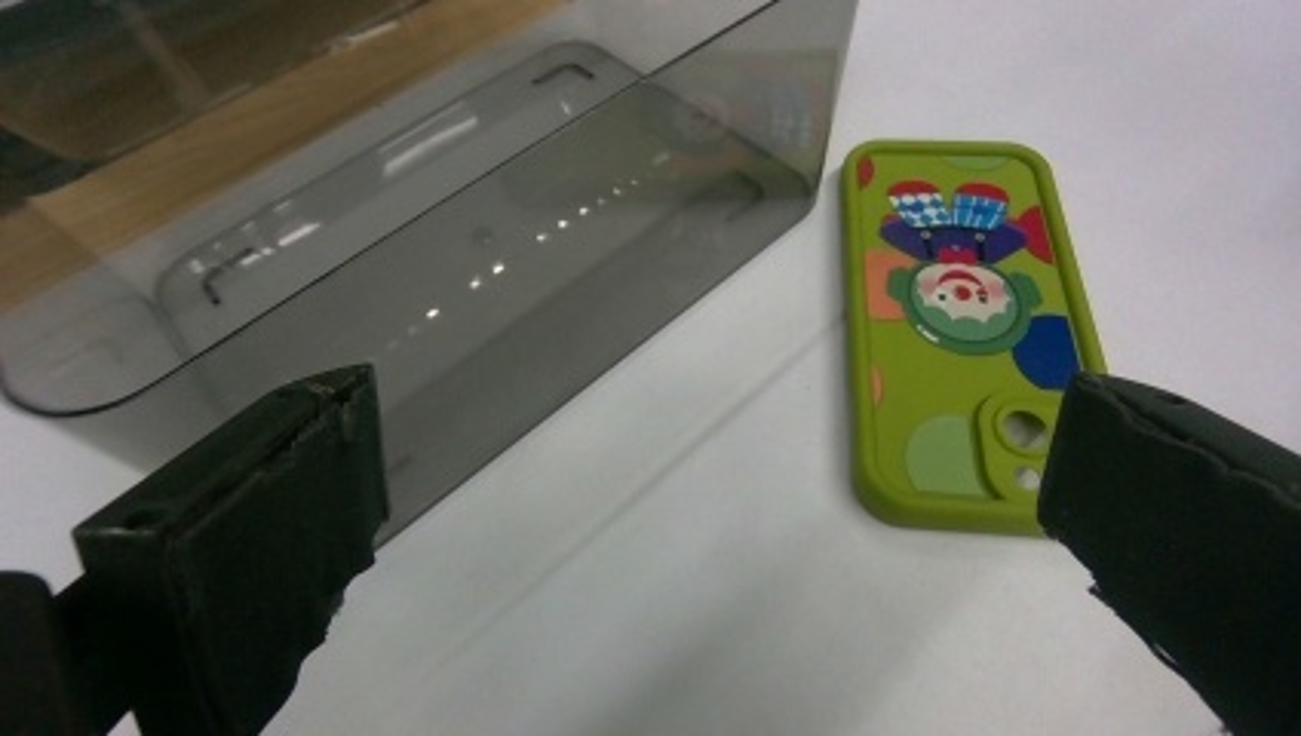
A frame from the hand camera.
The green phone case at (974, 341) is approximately 76 millimeters in width.
